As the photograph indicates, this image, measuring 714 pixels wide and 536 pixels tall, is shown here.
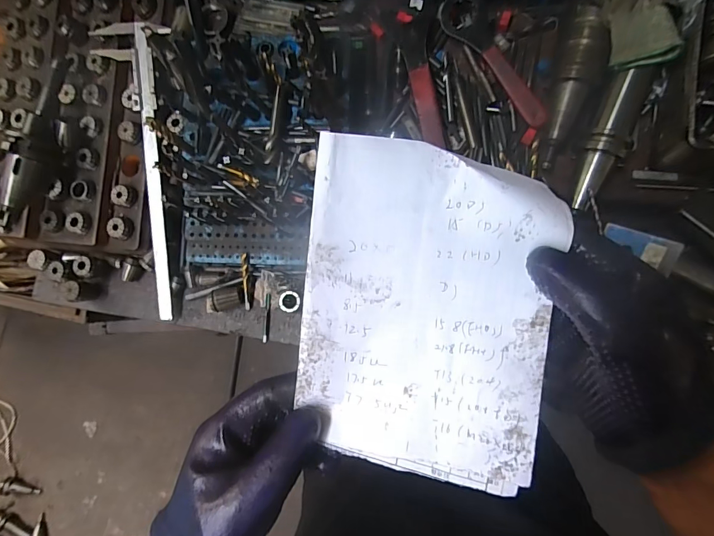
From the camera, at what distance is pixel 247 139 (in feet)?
1.624

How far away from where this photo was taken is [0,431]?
56.17 inches

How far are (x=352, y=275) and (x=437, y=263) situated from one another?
0.171 feet

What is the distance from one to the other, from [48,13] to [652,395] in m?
0.794

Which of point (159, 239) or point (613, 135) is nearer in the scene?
point (613, 135)

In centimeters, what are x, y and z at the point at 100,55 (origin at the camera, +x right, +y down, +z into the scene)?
(-34.6, -28.7, 52.1)

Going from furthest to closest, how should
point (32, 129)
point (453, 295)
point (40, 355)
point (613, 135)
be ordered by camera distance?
point (40, 355) > point (32, 129) > point (613, 135) > point (453, 295)

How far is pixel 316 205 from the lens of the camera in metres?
0.223

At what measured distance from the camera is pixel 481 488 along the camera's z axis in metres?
0.232

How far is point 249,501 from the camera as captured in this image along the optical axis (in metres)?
0.218

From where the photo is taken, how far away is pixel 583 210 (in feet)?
1.483

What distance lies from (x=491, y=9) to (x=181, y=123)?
0.450 meters

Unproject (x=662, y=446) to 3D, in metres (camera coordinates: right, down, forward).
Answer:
(0.151, 0.088, 0.190)

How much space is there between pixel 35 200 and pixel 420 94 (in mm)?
534

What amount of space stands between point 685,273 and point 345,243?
43.5 centimetres

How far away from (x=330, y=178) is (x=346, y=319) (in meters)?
0.087

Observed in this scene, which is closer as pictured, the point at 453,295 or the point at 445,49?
the point at 453,295

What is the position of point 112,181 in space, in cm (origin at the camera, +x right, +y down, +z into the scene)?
(-34.2, -12.1, 54.1)

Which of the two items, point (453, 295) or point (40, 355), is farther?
point (40, 355)

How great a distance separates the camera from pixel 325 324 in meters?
0.242

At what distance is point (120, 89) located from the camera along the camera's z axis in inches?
21.21

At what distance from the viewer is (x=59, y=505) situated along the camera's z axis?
138.5cm

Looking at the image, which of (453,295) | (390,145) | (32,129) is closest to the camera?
(390,145)
